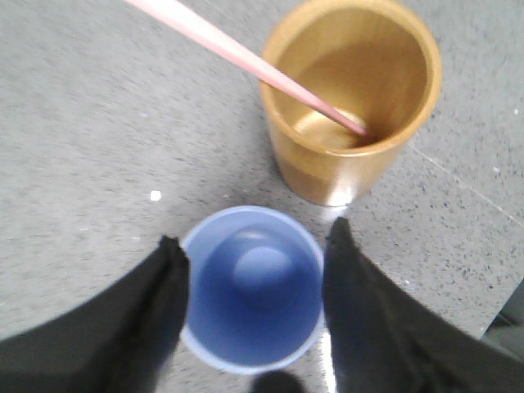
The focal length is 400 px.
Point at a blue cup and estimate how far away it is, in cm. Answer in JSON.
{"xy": [255, 315], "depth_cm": 26.6}
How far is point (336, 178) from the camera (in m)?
0.210
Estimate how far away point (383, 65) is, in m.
0.220
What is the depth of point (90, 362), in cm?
6.1
